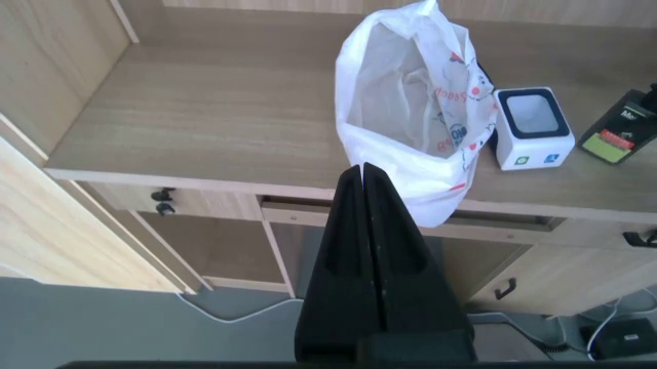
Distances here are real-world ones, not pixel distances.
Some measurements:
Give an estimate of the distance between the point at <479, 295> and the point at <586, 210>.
It's about 17.9 inches.
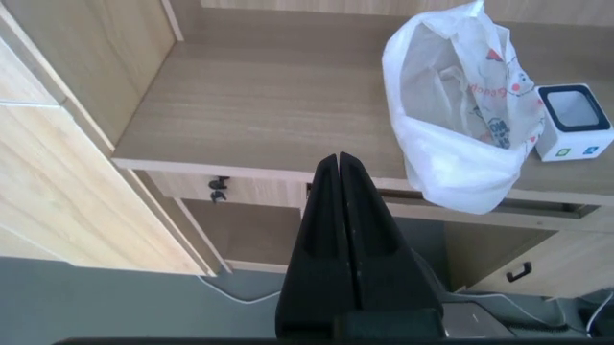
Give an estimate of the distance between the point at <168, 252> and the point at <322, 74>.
It's about 25.2 inches.
